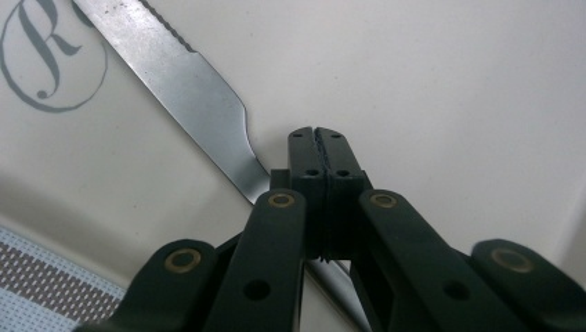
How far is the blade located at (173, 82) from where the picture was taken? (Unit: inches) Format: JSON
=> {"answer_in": 4.0}
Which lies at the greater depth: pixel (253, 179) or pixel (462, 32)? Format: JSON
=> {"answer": "pixel (462, 32)"}
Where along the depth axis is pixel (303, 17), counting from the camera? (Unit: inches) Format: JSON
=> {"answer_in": 4.4}
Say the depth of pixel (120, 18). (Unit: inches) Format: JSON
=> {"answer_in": 3.8}
